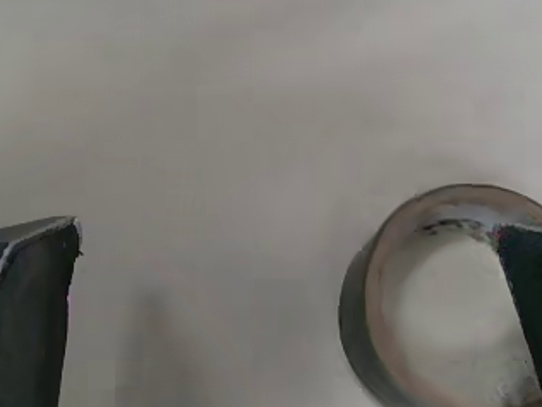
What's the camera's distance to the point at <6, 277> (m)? roughly 0.071 m
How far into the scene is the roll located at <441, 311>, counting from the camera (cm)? roughly 14.4 cm
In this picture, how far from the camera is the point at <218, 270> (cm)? roughly 14.2 cm
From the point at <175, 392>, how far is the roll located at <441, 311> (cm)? roughly 5.8 cm
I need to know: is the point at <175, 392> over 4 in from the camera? yes
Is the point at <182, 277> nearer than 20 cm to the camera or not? yes
